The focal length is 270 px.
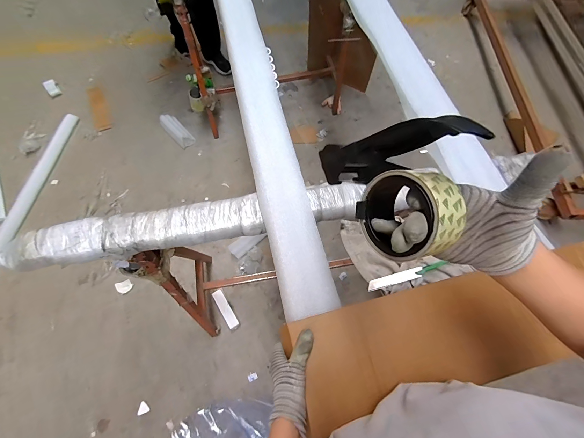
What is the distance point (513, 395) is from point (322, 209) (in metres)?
0.423

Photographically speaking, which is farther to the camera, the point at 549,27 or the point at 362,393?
the point at 549,27

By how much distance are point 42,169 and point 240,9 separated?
1659 mm

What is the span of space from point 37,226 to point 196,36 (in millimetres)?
1469

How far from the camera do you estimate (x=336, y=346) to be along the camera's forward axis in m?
0.452

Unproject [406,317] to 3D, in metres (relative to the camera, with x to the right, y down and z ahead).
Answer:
(0.199, 0.172, 0.479)

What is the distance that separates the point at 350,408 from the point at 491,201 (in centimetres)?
35.1

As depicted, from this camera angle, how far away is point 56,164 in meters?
1.688

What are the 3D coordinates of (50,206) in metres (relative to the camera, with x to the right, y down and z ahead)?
(-1.328, -0.066, 1.511)

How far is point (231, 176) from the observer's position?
166.8 centimetres

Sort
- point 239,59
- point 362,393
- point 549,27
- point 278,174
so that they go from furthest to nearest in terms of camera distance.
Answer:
point 549,27 → point 239,59 → point 278,174 → point 362,393

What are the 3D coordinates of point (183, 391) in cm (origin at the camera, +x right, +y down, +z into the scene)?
(-47.0, 74.5, 118.8)

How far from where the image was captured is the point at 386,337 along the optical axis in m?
0.466

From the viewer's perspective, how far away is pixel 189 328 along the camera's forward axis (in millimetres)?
1254

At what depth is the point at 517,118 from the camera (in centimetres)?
181.9

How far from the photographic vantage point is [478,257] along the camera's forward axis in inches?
11.11

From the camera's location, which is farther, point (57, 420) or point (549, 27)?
point (549, 27)

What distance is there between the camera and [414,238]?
21.4 cm

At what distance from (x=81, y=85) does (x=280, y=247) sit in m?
2.252

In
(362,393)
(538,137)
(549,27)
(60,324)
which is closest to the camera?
(362,393)

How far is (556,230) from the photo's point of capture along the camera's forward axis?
154.1 cm

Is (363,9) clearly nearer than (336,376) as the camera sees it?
No

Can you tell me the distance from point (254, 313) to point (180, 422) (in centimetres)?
51.6
